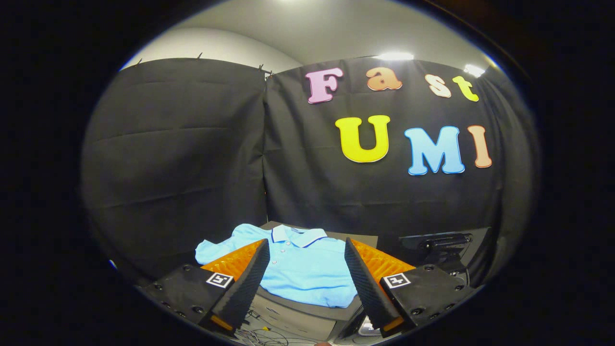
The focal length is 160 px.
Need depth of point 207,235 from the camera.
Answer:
~24.6 in
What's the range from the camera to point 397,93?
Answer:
~28.3 in
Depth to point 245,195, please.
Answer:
~32.7 in
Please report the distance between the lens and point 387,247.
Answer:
~32.5 in
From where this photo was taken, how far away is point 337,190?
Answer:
~36.2 in
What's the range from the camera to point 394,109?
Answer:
~29.4 in
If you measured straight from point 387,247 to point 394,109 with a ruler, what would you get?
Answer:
~38.2 in
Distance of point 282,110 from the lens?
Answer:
~37.3 in
